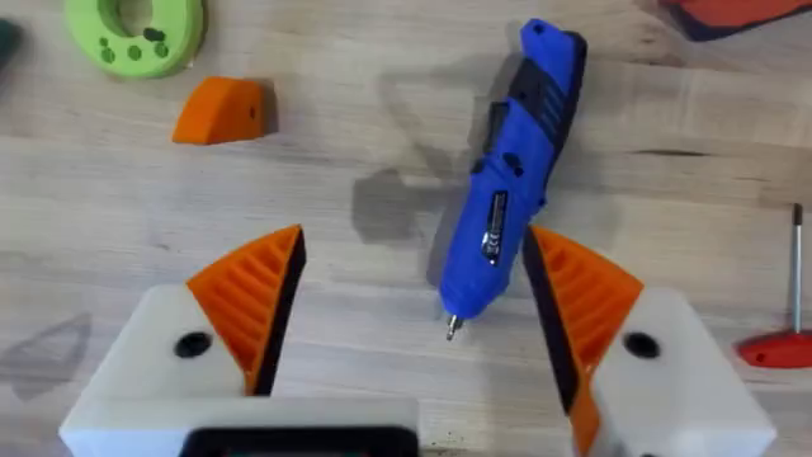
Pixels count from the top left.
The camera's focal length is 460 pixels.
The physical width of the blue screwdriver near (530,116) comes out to 5.1 cm.
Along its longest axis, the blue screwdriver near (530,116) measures 21.2 cm.
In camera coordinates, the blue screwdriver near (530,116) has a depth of 29.4 cm.
